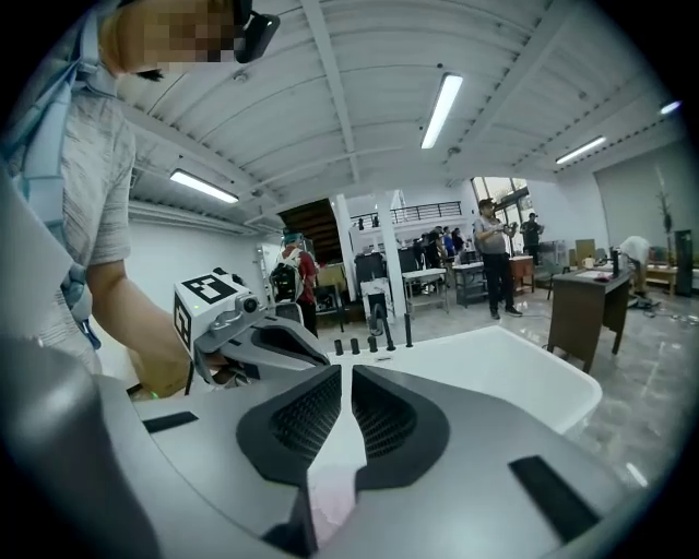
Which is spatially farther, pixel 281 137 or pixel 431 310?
pixel 431 310

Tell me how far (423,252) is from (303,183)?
2.95 meters

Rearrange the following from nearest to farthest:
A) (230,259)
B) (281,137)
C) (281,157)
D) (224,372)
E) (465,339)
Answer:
(224,372) < (465,339) < (281,137) < (281,157) < (230,259)

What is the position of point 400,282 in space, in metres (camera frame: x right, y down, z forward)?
(1.064, 0.008, 3.081)

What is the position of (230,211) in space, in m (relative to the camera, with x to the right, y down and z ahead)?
(-2.449, -1.512, 2.906)

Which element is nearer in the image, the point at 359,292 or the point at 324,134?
the point at 324,134

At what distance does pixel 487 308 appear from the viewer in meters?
2.37

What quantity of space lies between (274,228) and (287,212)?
2.367 feet

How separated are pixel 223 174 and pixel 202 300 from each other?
2.70m

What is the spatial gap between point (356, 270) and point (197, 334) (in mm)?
3409

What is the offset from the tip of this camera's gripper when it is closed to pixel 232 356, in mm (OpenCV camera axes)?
(-94, 14, 14)

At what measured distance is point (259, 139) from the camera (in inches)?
61.07

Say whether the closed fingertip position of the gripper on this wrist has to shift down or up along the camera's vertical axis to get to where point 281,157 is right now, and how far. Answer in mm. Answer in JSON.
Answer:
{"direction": "up", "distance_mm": 1953}

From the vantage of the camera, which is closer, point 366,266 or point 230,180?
point 230,180

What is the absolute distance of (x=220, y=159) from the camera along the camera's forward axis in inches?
60.79

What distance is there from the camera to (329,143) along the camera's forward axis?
1.96 metres

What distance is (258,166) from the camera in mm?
2066

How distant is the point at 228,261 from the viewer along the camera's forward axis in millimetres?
3336

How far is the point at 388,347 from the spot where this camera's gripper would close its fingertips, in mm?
905

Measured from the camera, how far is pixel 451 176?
2.71 meters

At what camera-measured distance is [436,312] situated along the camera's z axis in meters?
2.86

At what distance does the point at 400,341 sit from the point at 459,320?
109.6 cm

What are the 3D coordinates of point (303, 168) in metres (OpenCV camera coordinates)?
(-0.634, -1.690, 2.105)

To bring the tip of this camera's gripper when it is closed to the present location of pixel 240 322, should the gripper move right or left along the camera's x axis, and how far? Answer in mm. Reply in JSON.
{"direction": "left", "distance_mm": 105}

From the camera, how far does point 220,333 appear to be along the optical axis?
0.431 feet

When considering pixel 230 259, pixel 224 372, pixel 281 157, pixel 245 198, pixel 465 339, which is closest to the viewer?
pixel 224 372

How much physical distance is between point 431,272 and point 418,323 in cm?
101.8
